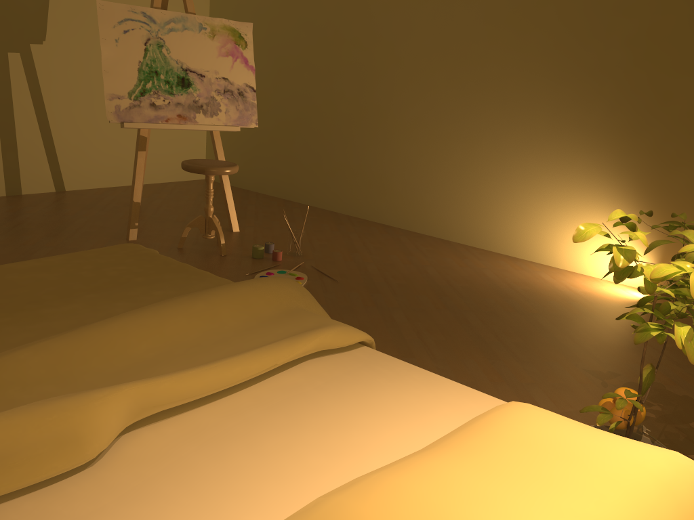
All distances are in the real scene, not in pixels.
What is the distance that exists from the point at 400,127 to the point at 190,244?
6.35 ft

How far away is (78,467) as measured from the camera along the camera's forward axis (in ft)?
3.60

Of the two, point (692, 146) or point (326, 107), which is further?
point (326, 107)

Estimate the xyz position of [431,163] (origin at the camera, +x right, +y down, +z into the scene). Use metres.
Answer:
(0.65, -0.75, 4.66)

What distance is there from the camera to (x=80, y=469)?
109 centimetres

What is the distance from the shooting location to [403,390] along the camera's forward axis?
149 cm

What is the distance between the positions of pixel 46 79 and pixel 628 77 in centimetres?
427

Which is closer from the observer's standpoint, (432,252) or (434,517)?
(434,517)

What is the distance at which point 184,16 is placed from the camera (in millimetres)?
3919

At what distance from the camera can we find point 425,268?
389 centimetres

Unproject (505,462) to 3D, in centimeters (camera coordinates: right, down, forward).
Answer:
(25, 32, 95)

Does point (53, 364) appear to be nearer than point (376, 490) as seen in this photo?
No

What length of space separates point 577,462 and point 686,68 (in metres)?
3.38

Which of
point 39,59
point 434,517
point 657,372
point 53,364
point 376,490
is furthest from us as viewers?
point 39,59

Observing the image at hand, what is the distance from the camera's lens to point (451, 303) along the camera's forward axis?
129 inches

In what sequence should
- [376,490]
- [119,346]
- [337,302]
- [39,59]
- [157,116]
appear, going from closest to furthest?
[376,490]
[119,346]
[337,302]
[157,116]
[39,59]

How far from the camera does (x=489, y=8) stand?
4.18 metres

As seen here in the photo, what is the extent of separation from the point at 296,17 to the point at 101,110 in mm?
1868

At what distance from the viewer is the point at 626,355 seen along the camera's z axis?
2.82m

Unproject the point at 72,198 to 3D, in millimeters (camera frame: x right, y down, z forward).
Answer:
(-2219, -497, 4866)

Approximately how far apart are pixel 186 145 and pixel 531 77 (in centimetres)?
344

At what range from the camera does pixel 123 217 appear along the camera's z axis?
4428 millimetres

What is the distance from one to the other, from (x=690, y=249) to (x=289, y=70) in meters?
4.61
